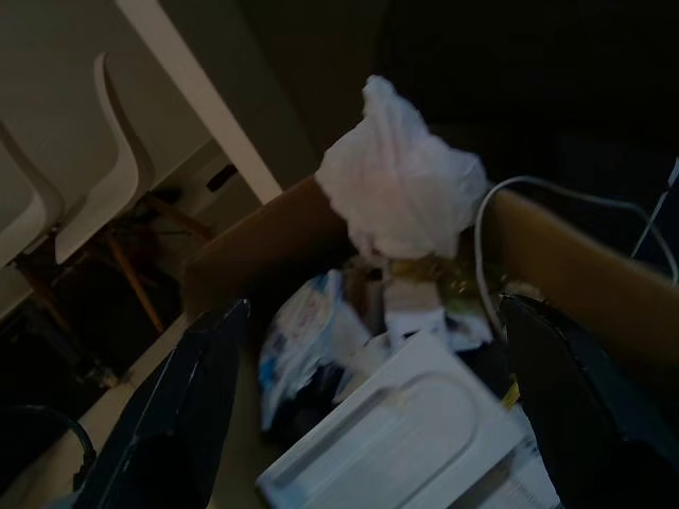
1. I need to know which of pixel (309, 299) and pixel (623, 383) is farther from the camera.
Pixel (309, 299).
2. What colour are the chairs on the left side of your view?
The chairs are white.
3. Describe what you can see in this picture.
In a dimly lit room, your two dark gripper fingers reach over an open cardboard box filled with assorted items, including a crumpled white plastic bag, a white tray-like object and a white cable, with chairs in the background.
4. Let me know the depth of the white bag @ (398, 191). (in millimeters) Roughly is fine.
314 mm.
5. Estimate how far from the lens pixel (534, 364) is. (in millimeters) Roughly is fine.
91 mm.
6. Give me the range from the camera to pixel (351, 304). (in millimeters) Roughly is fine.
392 mm.
